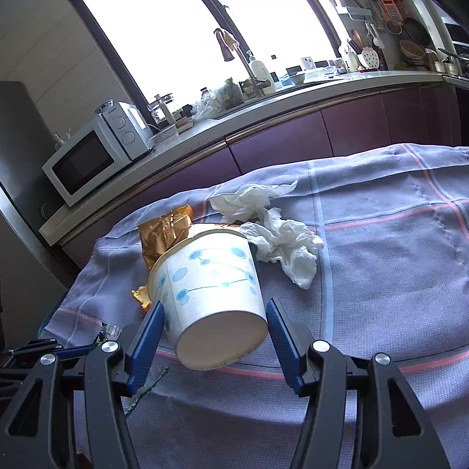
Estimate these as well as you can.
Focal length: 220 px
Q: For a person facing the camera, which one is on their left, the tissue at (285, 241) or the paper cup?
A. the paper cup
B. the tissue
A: B. the tissue
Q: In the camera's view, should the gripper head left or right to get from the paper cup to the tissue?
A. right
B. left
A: A. right
